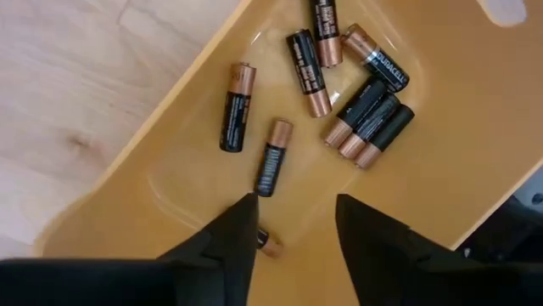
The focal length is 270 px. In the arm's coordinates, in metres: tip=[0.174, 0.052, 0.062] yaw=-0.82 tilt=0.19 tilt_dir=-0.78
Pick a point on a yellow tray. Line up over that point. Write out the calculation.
Yellow tray: at (464, 154)
Spot straight below the gripper: (272, 151)
Gap right in the picture: about 0.095 m
Gap up in the picture: about 0.006 m
Picture right, in the arm's axes = (cos(yaw), sin(yaw)) = (cos(-0.82), sin(-0.82)) = (0.682, -0.731)
Picture up, in the arm's axes = (-sin(yaw), cos(yaw)) = (0.731, 0.682)
Move = gap right * picture right + gap up * picture up = 0.095 * (0.682, -0.731) + 0.006 * (0.731, 0.682) = (0.069, -0.065) m
Goal = tip + move = (0.174, 0.052) + (0.069, -0.065) = (0.243, -0.013) m
Distance to move = sqrt(0.069^2 + (-0.065)^2) = 0.095 m
Already lined up (within 0.02 m)? 0.095 >= 0.02, so no
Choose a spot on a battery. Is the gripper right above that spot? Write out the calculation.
Battery: at (242, 71)
Spot straight below the gripper: (272, 151)
Gap right in the picture: about -0.016 m
Gap up in the picture: about 0.045 m
Picture right, in the arm's axes = (cos(yaw), sin(yaw)) = (cos(-0.82), sin(-0.82)) = (0.682, -0.731)
Picture up, in the arm's axes = (-sin(yaw), cos(yaw)) = (0.731, 0.682)
Move = gap right * picture right + gap up * picture up = -0.016 * (0.682, -0.731) + 0.045 * (0.731, 0.682) = (0.022, 0.042) m
Goal = tip + move = (0.174, 0.052) + (0.022, 0.042) = (0.196, 0.094) m
Distance to move = sqrt(0.022^2 + 0.042^2) = 0.047 m
Lined up (within 0.02 m)? 0.047 >= 0.02, so no
